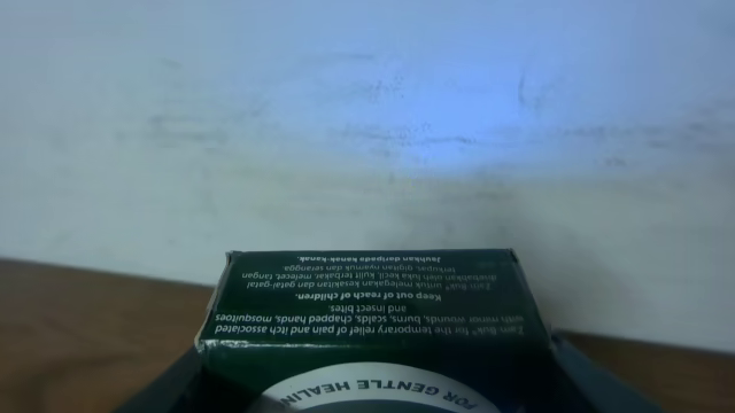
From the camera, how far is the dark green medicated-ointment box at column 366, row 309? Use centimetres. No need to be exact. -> Around 6 centimetres.
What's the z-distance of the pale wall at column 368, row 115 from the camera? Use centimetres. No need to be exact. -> Around 17 centimetres.
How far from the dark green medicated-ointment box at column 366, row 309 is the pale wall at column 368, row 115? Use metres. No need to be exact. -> Around 0.12 metres.
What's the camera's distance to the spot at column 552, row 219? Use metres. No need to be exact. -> Around 0.18 metres.
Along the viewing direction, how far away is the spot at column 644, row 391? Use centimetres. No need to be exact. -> Around 21 centimetres.
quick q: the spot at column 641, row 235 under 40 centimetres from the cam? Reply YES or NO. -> YES.
